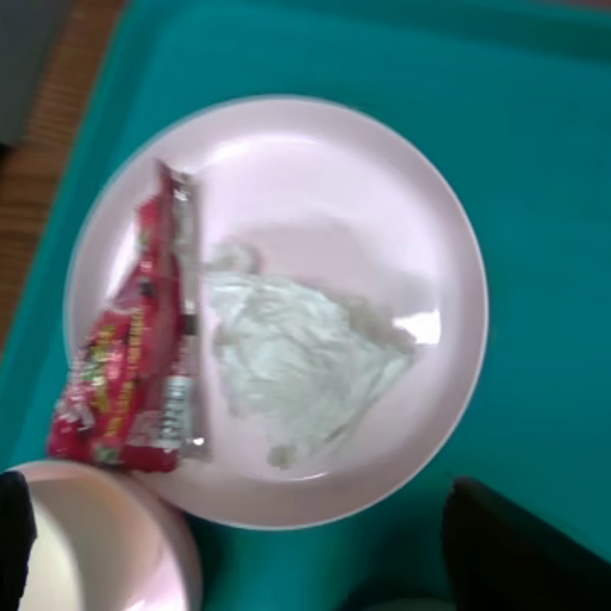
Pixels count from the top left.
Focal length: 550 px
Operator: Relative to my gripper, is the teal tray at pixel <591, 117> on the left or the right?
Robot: Right
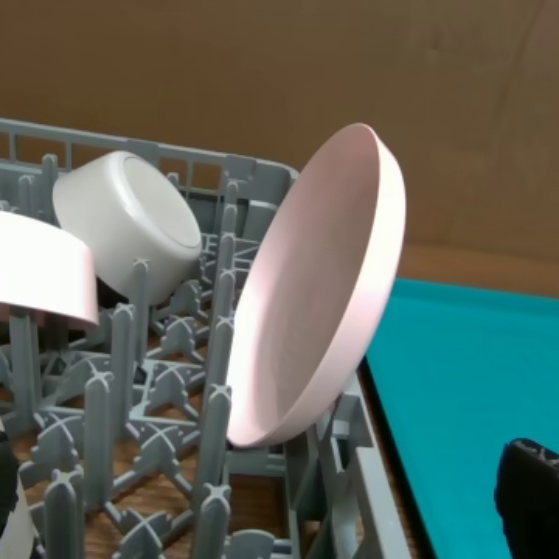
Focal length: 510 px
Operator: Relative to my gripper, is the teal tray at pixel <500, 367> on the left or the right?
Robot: Right
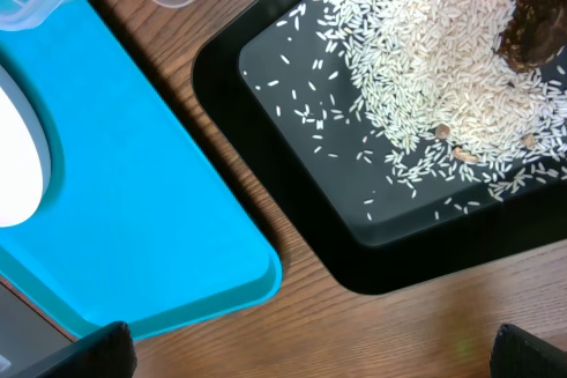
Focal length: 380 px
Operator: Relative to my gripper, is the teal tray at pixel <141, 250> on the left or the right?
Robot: Left
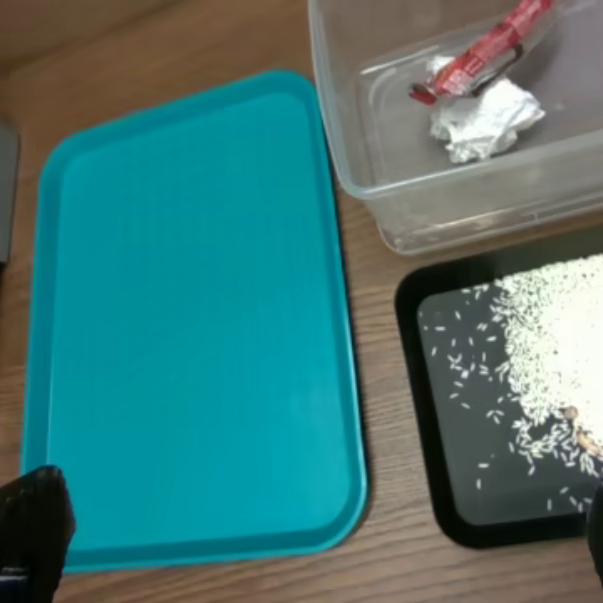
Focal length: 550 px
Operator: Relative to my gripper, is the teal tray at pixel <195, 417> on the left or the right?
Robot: Left
